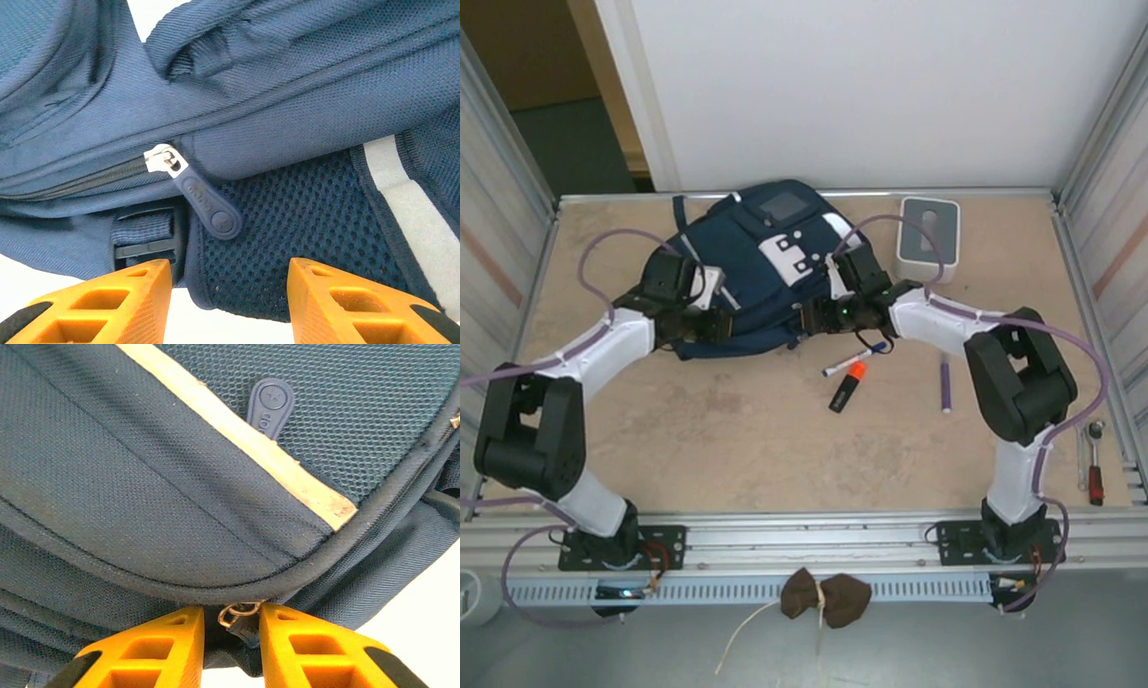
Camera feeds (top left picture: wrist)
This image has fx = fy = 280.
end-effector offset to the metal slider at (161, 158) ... 25 millimetres to the left, then 31 millimetres up, then 23 millimetres forward.
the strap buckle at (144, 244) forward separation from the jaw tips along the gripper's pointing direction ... 20 millimetres.
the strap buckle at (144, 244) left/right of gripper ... Left.
